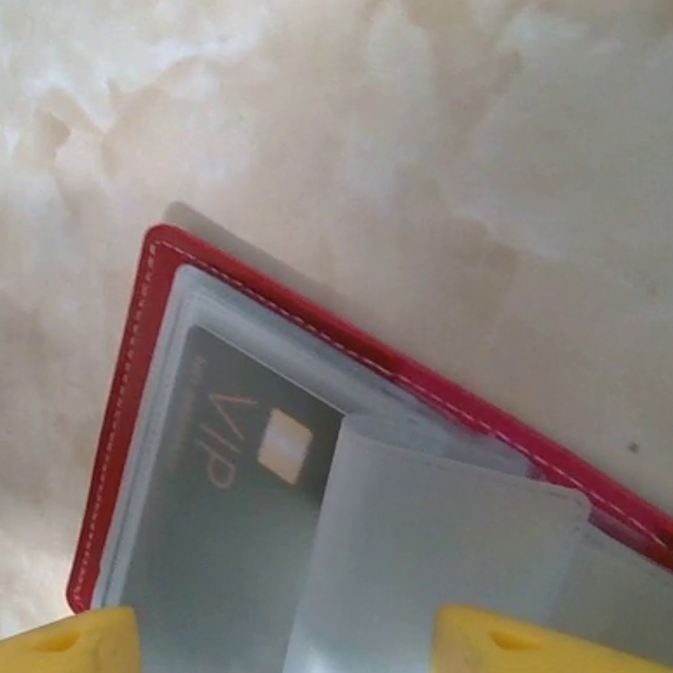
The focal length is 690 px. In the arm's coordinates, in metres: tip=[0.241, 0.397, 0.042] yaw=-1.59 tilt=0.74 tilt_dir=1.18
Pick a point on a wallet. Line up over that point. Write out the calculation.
Wallet: pixel (302, 490)
Going straight down, the gripper lands at: (319, 617)
Gap right in the image ≈ -0.014 m
Gap up in the image ≈ 0.012 m
Image right, in the arm's axes = (cos(yaw), sin(yaw)) = (cos(-1.59), sin(-1.59)) = (-0.019, -1.000)
Image up, in the arm's axes = (-sin(yaw), cos(yaw)) = (1.000, -0.019)
Move = gap right × image right + gap up × image up = -0.014 × (-0.019, -1.000) + 0.012 × (1.000, -0.019) = (0.012, 0.014) m
Goal = tip + move = (0.241, 0.397) + (0.012, 0.014) = (0.253, 0.411) m
Distance to move = √(0.012² + 0.014²) = 0.018 m
Lined up already (within 0.02 m)? 0.018 < 0.02, so yes
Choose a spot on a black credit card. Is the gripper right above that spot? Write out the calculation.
Black credit card: pixel (220, 555)
Going straight down, the gripper lands at: (319, 617)
Gap right in the image ≈ -0.034 m
Gap up in the image ≈ -0.006 m, after correcting for the viewing angle (in raw pixels, the point is above the landing spot)
Image right, in the arm's axes = (cos(yaw), sin(yaw)) = (cos(-1.59), sin(-1.59)) = (-0.019, -1.000)
Image up, in the arm's axes = (-sin(yaw), cos(yaw)) = (1.000, -0.019)
Move = gap right × image right + gap up × image up = -0.034 × (-0.019, -1.000) + (-0.006) × (1.000, -0.019) = (-0.005, 0.034) m
Goal = tip + move = (0.241, 0.397) + (-0.005, 0.034) = (0.236, 0.431) m
Distance to move = √((-0.005)² + 0.034²) = 0.034 m
Lined up (within 0.02 m)? 0.034 ≥ 0.02, so no
